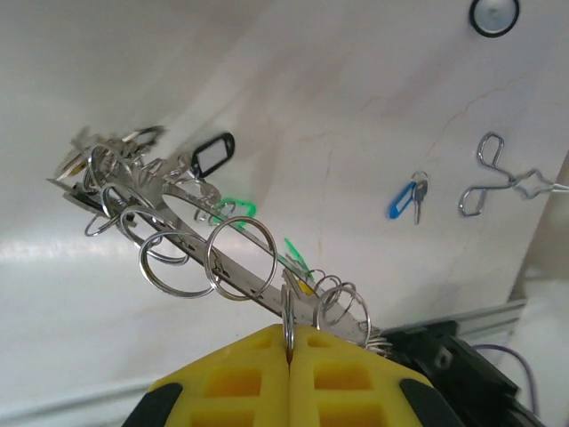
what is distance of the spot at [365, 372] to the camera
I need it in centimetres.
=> The camera is 6.8 cm from the spot at [365, 372].
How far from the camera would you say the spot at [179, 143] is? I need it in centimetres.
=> I'd say 24.7 cm.
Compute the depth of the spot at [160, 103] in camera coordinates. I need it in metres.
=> That's 0.233 m.
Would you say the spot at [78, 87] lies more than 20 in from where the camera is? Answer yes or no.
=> No.
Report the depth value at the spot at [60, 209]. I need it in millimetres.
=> Approximately 224 mm.
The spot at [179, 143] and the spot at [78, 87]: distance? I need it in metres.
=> Just about 0.068 m.
